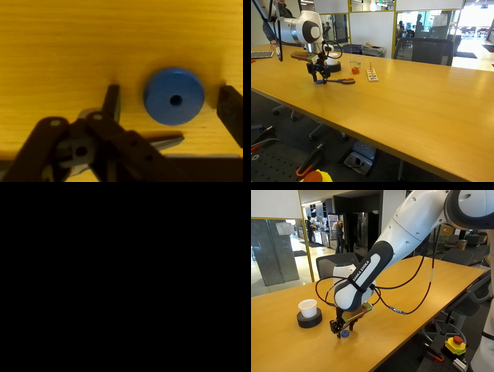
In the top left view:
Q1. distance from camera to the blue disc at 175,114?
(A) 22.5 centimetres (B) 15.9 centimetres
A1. B

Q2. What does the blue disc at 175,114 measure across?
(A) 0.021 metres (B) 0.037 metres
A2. B

